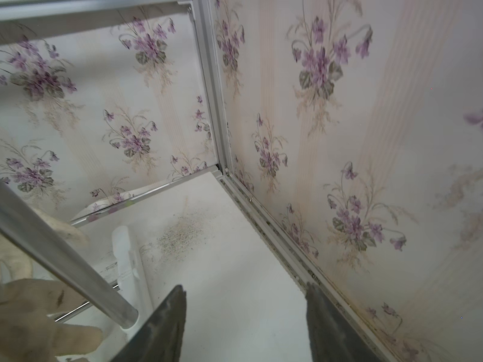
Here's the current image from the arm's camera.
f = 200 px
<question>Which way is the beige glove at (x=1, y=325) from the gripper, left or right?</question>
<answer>left</answer>
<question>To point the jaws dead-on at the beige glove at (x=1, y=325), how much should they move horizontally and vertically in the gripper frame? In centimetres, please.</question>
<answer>left 19.5 and down 8.4</answer>
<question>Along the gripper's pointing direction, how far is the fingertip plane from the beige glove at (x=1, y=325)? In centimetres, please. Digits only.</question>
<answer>3.4</answer>
